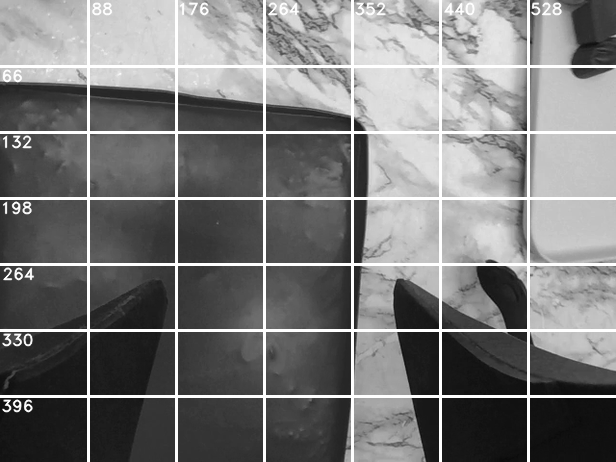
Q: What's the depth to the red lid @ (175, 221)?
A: Depth: 0.230 m.
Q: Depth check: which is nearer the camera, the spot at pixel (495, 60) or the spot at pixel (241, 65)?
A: I'd say the spot at pixel (241, 65).
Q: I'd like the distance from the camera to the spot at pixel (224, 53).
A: Estimated at 0.227 m.
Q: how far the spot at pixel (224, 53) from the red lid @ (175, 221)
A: They're about 0.096 m apart.
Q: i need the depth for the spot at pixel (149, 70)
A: Close to 0.217 m.
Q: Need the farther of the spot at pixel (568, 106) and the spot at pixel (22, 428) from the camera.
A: I'd go with the spot at pixel (568, 106).
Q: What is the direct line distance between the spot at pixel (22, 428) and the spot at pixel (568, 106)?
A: Somewhere around 0.352 m.
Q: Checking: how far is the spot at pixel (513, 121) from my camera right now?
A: 0.291 m or so.
